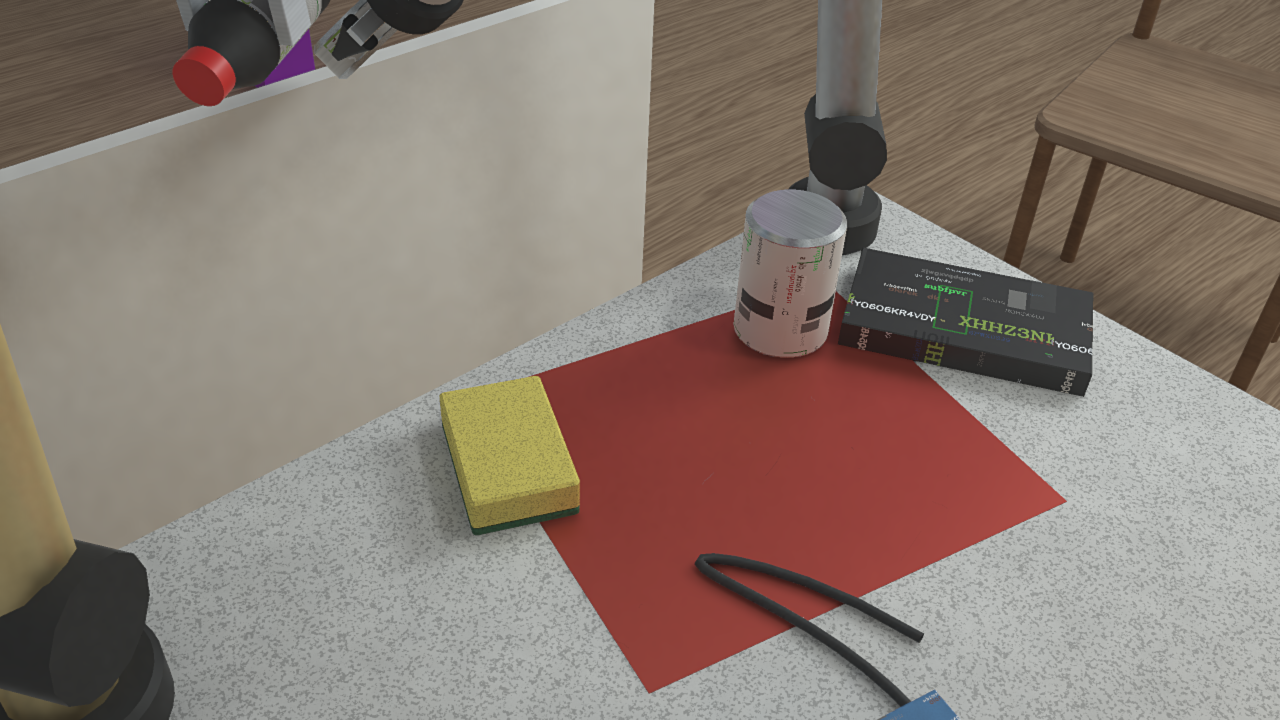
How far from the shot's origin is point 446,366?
130.2 cm

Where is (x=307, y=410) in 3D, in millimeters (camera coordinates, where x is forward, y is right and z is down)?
(1194, -337, 51)

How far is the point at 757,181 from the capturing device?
2.461 m

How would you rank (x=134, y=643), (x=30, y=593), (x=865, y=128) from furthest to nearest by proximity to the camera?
(x=865, y=128)
(x=134, y=643)
(x=30, y=593)

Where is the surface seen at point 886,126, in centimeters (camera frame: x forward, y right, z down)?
(266.0, 55.7, -52.8)

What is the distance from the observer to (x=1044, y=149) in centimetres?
176.9

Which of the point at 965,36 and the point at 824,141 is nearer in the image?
the point at 824,141

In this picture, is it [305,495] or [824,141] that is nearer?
[305,495]

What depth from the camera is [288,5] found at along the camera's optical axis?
656mm

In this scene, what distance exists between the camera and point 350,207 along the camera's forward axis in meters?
1.099

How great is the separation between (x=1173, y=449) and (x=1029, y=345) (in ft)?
0.408

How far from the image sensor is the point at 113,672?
1.956ft

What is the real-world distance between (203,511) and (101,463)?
35.3 centimetres

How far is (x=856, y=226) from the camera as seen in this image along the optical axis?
3.252 ft

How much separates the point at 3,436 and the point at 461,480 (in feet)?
1.008

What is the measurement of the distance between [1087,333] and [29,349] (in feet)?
2.751

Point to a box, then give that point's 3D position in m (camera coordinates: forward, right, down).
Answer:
[971,321], at (0.909, 0.256, -0.030)

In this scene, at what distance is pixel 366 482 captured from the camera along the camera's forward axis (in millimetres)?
790

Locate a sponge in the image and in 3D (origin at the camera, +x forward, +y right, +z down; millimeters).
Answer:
[508, 455], at (770, -86, 62)
